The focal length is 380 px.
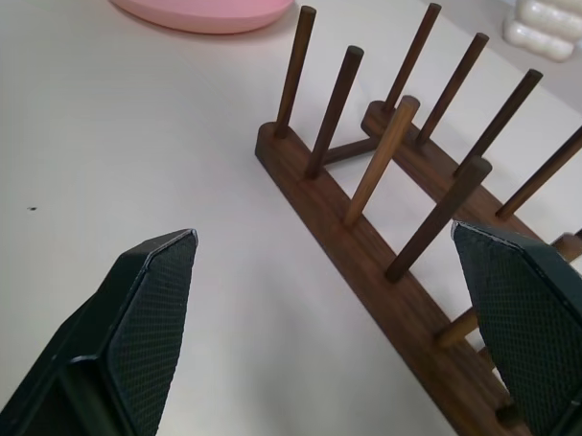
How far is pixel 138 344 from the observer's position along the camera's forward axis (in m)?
0.066

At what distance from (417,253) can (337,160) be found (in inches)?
4.25

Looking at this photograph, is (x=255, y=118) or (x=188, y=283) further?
(x=255, y=118)

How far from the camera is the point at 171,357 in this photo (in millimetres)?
83

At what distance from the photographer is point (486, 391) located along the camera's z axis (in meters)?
0.165

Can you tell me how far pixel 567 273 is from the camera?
6.8 cm

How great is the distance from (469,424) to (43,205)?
0.227 meters

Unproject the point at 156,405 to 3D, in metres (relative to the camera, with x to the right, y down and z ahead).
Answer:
(-0.026, 0.037, 0.074)

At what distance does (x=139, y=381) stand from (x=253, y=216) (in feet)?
0.533

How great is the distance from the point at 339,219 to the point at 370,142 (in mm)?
94

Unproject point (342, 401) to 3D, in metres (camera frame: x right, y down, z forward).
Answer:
(0.023, 0.082, 0.168)

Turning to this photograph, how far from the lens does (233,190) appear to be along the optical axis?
9.27 inches

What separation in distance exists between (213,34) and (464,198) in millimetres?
282

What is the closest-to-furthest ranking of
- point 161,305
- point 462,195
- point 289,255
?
point 161,305 → point 462,195 → point 289,255

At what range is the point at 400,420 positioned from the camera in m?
0.169

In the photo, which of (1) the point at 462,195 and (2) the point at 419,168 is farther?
(2) the point at 419,168

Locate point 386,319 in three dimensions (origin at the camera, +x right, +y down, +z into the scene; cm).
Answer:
(4.7, 5.0, 18.7)

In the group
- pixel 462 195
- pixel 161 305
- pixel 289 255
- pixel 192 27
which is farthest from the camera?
pixel 192 27

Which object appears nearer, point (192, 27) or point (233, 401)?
point (233, 401)

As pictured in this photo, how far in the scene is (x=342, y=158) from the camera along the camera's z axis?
0.261 meters

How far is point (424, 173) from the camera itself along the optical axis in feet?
0.871

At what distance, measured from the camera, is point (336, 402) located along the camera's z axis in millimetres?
166

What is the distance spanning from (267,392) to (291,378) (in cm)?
1.3
